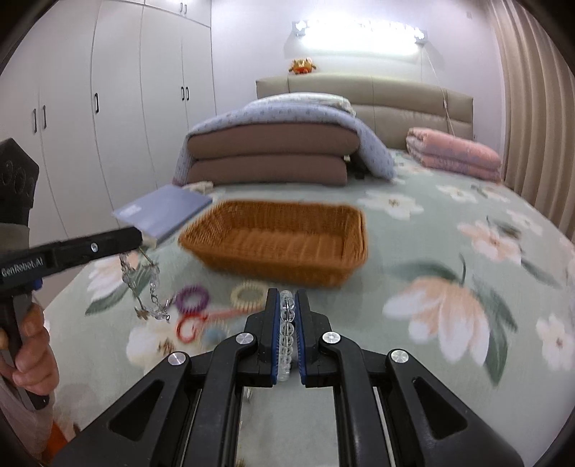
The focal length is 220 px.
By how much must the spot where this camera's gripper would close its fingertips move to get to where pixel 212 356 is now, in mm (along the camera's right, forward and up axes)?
(-28, -60, -6)

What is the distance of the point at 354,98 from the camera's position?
54.88 inches

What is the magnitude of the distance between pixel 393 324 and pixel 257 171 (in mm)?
651

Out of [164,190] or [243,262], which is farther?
[164,190]

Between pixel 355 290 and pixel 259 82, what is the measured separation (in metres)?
1.879

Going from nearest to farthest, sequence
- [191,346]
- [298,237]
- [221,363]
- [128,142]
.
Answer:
[221,363], [191,346], [298,237], [128,142]

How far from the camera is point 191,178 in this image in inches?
31.58

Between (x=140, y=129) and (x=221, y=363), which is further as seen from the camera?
(x=140, y=129)

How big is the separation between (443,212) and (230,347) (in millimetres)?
656

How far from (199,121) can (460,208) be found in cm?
199.5

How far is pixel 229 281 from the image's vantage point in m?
0.334

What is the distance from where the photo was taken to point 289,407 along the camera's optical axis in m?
0.167

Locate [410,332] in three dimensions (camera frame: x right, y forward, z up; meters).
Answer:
(0.154, 0.225, -0.116)

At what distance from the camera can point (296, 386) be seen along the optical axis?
7.39 inches

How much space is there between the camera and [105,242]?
11.4 centimetres

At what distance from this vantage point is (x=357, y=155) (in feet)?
2.387

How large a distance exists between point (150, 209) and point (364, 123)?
1576 millimetres

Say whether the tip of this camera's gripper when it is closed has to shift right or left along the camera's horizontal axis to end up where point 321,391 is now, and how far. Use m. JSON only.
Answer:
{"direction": "right", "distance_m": 0.034}

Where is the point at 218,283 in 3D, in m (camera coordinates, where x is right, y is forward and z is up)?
(-0.107, 0.332, -0.069)

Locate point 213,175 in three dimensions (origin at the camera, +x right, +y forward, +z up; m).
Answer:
(-0.275, 0.773, 0.238)

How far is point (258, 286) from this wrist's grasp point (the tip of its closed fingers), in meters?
0.195

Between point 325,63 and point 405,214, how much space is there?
5.656 ft

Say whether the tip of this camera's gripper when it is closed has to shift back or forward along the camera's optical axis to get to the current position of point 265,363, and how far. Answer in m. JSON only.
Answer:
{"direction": "back", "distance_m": 0.058}

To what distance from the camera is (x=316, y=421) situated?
0.500 feet

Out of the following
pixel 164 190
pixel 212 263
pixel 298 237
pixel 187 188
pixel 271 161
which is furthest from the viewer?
pixel 271 161

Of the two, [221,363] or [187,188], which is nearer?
[221,363]

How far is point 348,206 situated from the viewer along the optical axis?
397mm
